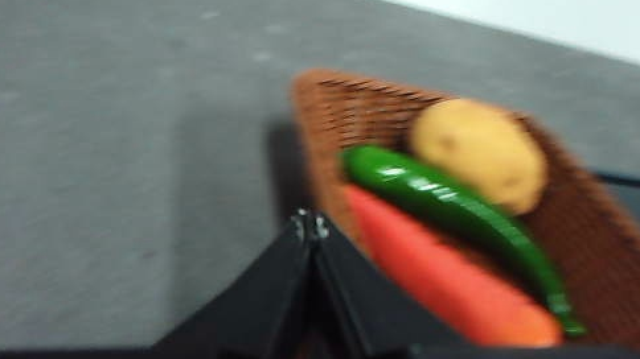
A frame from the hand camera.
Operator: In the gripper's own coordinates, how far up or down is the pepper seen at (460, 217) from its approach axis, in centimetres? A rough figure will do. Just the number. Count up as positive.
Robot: -11
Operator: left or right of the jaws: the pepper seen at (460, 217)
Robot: right
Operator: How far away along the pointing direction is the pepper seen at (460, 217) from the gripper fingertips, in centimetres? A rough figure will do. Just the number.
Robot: 20
